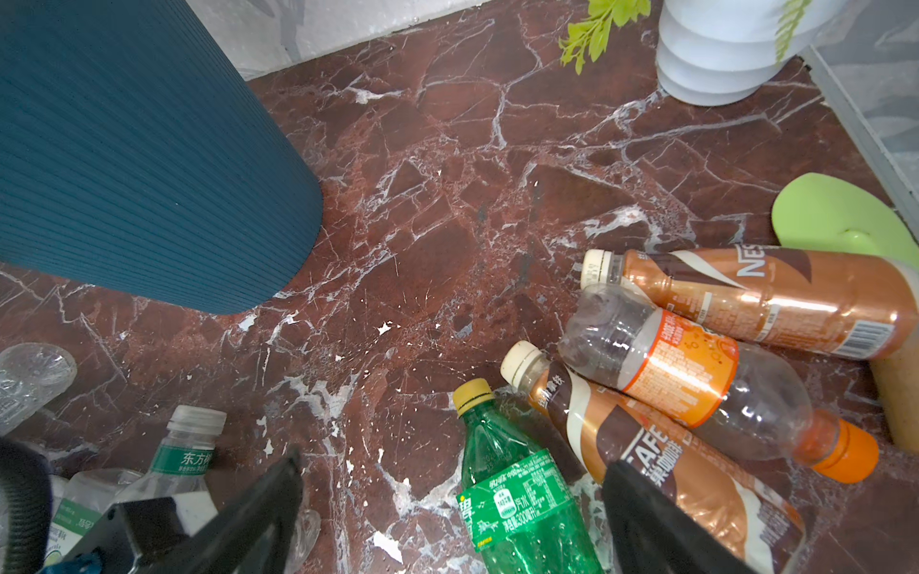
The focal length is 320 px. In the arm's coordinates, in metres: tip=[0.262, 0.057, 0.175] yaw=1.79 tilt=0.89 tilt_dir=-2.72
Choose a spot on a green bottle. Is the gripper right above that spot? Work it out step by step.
Green bottle: pixel (521, 496)
Spot straight below the gripper: (499, 451)
Gap right in the picture ≈ 0.013 m
Gap up in the picture ≈ -0.023 m
Picture right, in the arm's axes = (cos(yaw), sin(yaw)) = (cos(1.79), sin(1.79)) = (-0.217, 0.976)
Picture up, in the arm's axes = (-sin(yaw), cos(yaw)) = (-0.976, -0.217)
Move = gap right · picture right + gap up · picture up = 0.013 · (-0.217, 0.976) + (-0.023) · (-0.976, -0.217) = (0.020, 0.018) m
New position = tip + move = (0.262, 0.057) + (0.020, 0.018) = (0.282, 0.075) m
Distance to move = √(0.020² + 0.018²) = 0.027 m
Lined up (within 0.02 m)? 0.027 ≥ 0.02, so no
